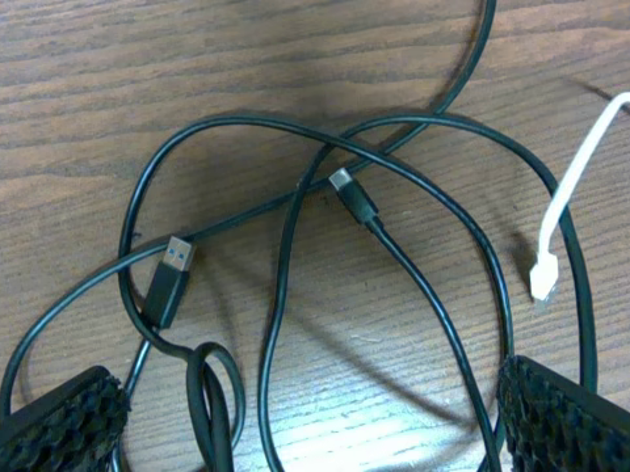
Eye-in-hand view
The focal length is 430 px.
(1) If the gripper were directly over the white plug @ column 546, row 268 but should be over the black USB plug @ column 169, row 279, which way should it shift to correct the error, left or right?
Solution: left
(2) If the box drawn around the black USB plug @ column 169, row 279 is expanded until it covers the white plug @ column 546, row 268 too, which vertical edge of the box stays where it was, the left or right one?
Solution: left
